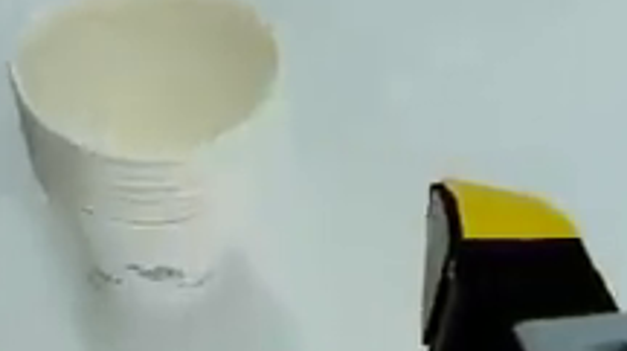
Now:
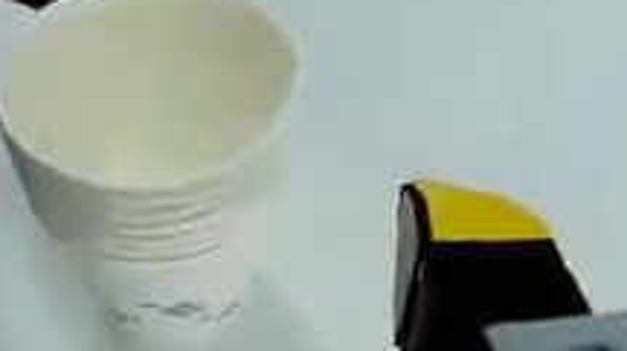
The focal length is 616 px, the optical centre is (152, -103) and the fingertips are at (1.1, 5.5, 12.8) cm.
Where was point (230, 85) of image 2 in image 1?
[220, 76]
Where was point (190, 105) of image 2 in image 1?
[184, 88]
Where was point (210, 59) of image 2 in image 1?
[204, 52]
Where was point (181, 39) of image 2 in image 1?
[180, 31]
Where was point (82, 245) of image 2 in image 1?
[72, 201]
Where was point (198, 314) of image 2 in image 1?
[175, 280]
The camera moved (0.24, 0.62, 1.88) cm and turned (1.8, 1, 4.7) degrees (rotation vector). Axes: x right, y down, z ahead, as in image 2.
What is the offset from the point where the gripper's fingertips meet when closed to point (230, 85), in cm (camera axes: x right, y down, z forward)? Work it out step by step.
In image 1: (220, 76)
Lens distortion: small
Corrected for the turn = (220, 76) rotated by (-1.8, -1, -4.7) degrees = (225, 91)
Disparity in y = 91 - 85 = 6 px, too small to triangulate
Depth by eye ~ 16.3 cm
Right of the camera ~ 2.1 cm
Down from the camera ~ 5.2 cm
From the fingertips = (right, down, depth) - fingertips = (2.1, 5.2, 16.3) - (1.1, 5.5, 12.8) = (1.0, -0.3, 3.5) cm
If I closed now, would that point be between the fingertips? no
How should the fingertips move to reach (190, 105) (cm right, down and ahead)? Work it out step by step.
In image 1: (184, 88)
Lens distortion: small
Corrected for the turn = (184, 88) rotated by (-1.8, -1, -4.7) degrees = (190, 106)
Disparity in y = 106 - 105 = 1 px, too small to triangulate
Depth by eye ~ 16.7 cm
Right of the camera ~ 1.1 cm
Down from the camera ~ 5.9 cm
From the fingertips = (right, down, depth) - fingertips = (1.1, 5.9, 16.7) - (1.1, 5.5, 12.8) = (0.0, 0.4, 3.9) cm
If I closed now, would that point be between the fingertips? no
